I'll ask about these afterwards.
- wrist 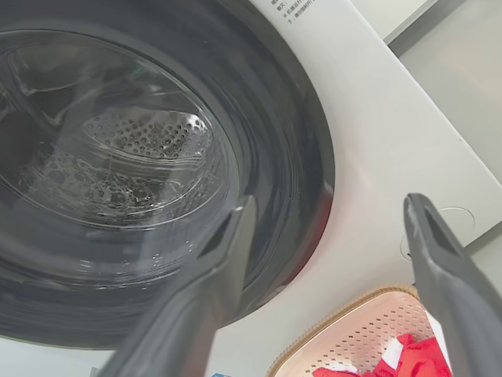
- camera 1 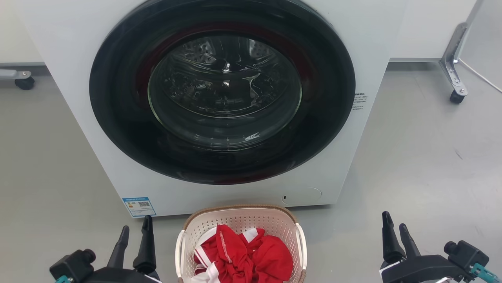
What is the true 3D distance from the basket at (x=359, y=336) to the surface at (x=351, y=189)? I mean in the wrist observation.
About 0.210 metres

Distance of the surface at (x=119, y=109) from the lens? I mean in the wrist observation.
About 0.431 metres

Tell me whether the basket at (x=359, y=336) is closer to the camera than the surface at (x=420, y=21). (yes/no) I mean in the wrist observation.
Yes

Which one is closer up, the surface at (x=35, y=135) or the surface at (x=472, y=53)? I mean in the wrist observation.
The surface at (x=35, y=135)

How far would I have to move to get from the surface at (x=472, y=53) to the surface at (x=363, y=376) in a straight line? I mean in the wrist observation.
About 0.722 metres

